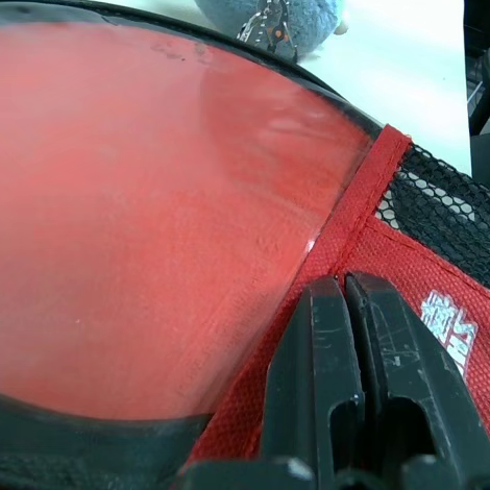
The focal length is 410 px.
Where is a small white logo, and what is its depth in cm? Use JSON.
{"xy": [448, 324], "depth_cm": 10.6}
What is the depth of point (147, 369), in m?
0.087
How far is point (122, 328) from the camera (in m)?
0.091
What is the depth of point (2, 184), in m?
0.104
